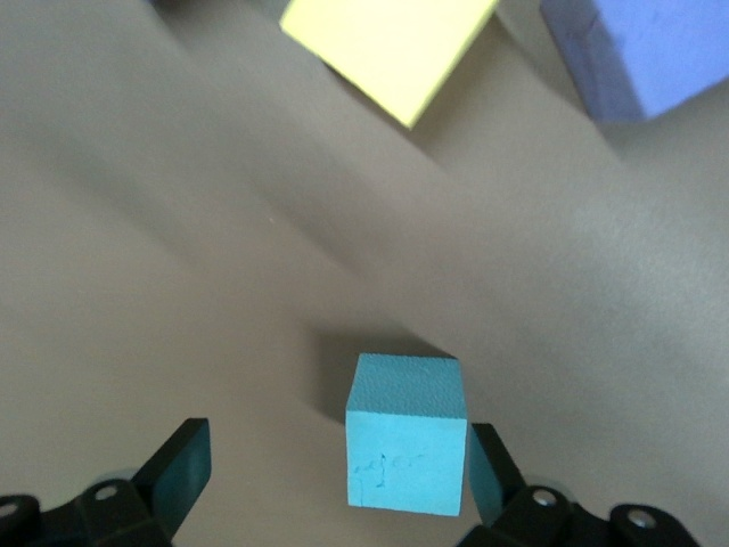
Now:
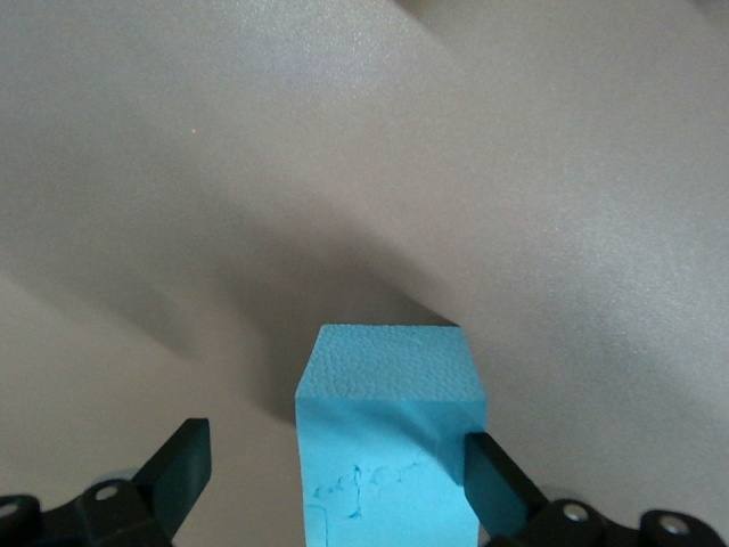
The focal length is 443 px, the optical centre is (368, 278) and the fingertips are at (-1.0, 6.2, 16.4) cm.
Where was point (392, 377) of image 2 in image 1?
[407, 399]
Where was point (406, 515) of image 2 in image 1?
[414, 487]
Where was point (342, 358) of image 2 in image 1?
[374, 382]
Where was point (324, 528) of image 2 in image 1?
[360, 492]
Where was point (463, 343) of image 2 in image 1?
[457, 374]
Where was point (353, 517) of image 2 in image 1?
[380, 487]
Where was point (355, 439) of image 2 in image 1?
[382, 437]
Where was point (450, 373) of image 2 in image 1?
[446, 397]
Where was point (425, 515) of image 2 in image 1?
[426, 487]
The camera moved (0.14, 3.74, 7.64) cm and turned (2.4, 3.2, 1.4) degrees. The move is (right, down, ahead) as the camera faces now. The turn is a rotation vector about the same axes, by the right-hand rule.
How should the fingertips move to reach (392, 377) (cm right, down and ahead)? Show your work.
Match in image 1: (407, 399)
Lens distortion: small
With the camera's turn undone = (407, 399) rotated by (-2.4, -3.2, -1.4) degrees = (386, 418)
Disparity in y = 418 − 377 = 41 px
Pixels from centre = 418 − 278 = 140 px
Depth = (focal length × move down − pixels from centre × move ahead) ÷ disparity = (443 × 3.74 − 140 × 7.64) ÷ 41 = (1656.82 − 1069.6) ÷ 41 = 587.22 ÷ 41 = 14.3 cm
Right of the camera = (x − centre x) × depth ÷ focal length = (392 − 368) × 14.3 ÷ 443 = 0.8 cm
Down from the camera = (y − centre y) × depth ÷ focal length = (377 − 278) × 14.3 ÷ 443 = 3.2 cm
Offset = (right, down, depth) − fingertips = (0.8, 3.2, 14.3) − (-1.0, 6.2, 16.4) = (1.8, -3.0, -2.1) cm
Between the fingers? no
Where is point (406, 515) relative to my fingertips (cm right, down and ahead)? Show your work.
Match in image 1: (414, 487)
Lens distortion: small, but there's too little parallax to triangulate reliably
Depth by eye ≈ 14.5 cm
Right of the camera = (x − centre x) × depth ÷ focal length = (406 − 368) × 14.5 ÷ 443 = 1.2 cm
Down from the camera = (y − centre y) × depth ÷ focal length = (515 − 278) × 14.5 ÷ 443 = 7.8 cm
Offset = (right, down, depth) − fingertips = (1.2, 7.8, 14.5) − (-1.0, 6.2, 16.4) = (2.2, 1.6, -1.9) cm
Between the fingers? maybe
